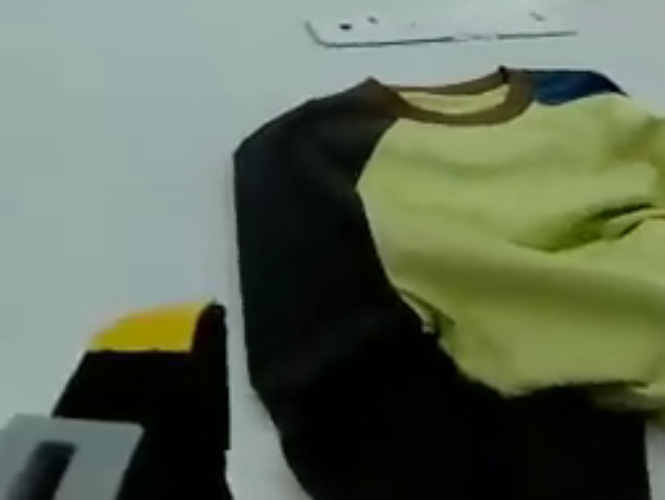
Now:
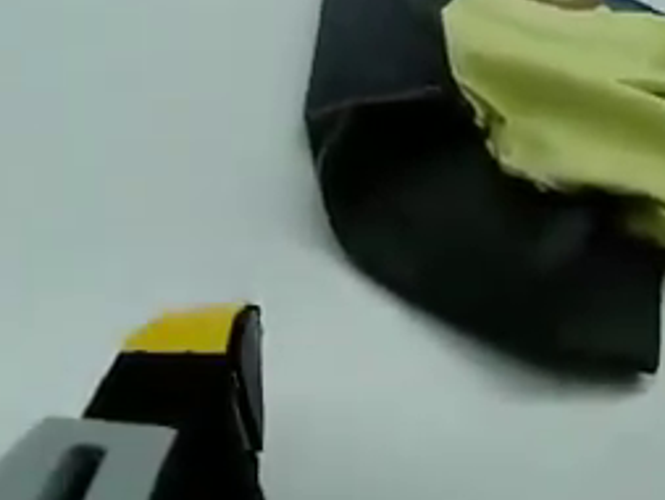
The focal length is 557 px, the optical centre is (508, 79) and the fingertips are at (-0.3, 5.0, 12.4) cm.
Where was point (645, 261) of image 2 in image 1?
[622, 430]
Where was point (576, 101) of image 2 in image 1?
[523, 285]
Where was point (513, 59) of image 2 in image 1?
[448, 249]
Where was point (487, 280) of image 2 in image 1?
out of view
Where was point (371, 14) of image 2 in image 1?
[290, 218]
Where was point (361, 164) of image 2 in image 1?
[317, 413]
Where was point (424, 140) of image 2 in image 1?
[373, 368]
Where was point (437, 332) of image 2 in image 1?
out of view
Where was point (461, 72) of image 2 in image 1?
[395, 273]
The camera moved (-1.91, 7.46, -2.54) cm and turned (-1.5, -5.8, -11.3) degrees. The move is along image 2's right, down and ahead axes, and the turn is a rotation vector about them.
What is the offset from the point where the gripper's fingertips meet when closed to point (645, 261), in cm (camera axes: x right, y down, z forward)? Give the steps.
In image 1: (622, 430)
Lens distortion: too large to triangulate
Depth by eye ~ 21.9 cm
Right of the camera ~ 5.7 cm
Down from the camera ~ 7.6 cm
From the fingertips = (right, down, depth) - fingertips = (5.7, 7.6, 21.9) - (-0.3, 5.0, 12.4) = (6.0, 2.6, 9.5) cm
Between the fingers? no
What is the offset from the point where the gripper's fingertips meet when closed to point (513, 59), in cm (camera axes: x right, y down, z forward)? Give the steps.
In image 1: (448, 249)
Lens distortion: small
Without the rotation = (448, 249) rotated by (1.5, 5.8, 11.3) degrees = (474, 223)
Disparity in y = 223 - 59 = 164 px
Pixels from centre = 223 - 79 = 144 px
Depth = (focal length * move down - pixels from centre * move ahead) / disparity = (557 * 7.46 - 144 * (-2.54)) / 164 = (4155.22 - (-365.76)) / 164 = 4520.98 / 164 = 27.6 cm
Right of the camera = (x - centre x) * depth / focal length = (513 - 508) * 27.6 / 557 = 0.2 cm
Down from the camera = (y - centre y) * depth / focal length = (59 - 79) * 27.6 / 557 = -1.0 cm
From the fingertips = (right, down, depth) - fingertips = (0.2, -1.0, 27.6) - (-0.3, 5.0, 12.4) = (0.5, -6.0, 15.2) cm
Between the fingers? no
